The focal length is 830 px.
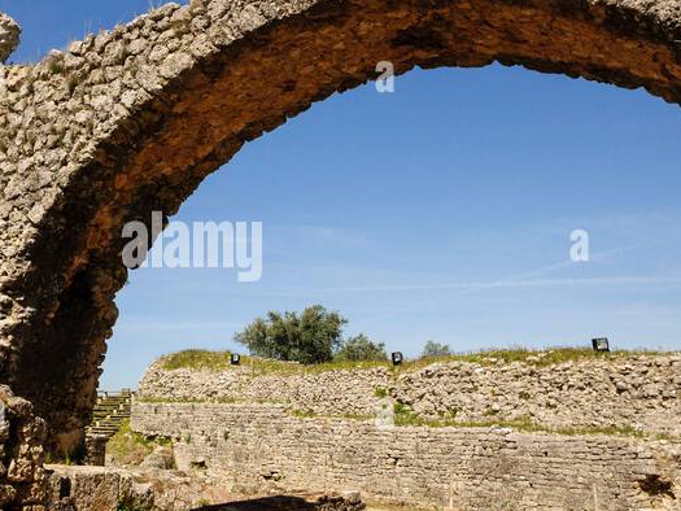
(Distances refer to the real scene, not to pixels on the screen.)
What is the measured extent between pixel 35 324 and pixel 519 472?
1301cm

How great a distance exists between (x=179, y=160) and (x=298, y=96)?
5.27ft

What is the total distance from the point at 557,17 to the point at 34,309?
6072 millimetres

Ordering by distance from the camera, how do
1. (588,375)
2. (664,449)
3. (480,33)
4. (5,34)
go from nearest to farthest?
(480,33)
(5,34)
(664,449)
(588,375)

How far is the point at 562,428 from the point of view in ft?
65.5

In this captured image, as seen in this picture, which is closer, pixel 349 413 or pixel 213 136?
pixel 213 136

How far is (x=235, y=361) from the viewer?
29362 mm

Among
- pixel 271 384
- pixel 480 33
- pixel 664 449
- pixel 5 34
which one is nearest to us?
pixel 480 33

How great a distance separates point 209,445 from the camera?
2549 centimetres

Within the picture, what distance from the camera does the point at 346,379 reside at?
82.4ft

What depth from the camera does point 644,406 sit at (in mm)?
20462

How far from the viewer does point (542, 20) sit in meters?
8.04

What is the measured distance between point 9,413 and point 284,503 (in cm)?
457

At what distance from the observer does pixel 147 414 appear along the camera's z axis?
2807 cm

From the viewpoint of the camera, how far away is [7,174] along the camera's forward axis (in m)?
9.34

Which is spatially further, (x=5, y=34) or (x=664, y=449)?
(x=664, y=449)

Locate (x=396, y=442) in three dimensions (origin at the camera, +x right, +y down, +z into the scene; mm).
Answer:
(1304, 4802, 21571)

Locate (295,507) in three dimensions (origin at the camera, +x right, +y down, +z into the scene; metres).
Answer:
(-0.59, 3.12, 10.17)

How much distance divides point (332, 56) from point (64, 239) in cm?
368

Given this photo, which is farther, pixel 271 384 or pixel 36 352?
pixel 271 384

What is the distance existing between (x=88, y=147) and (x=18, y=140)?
3.57ft

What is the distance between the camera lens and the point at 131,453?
982 inches

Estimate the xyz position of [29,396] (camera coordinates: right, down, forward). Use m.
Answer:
(-3.67, 1.65, 9.23)
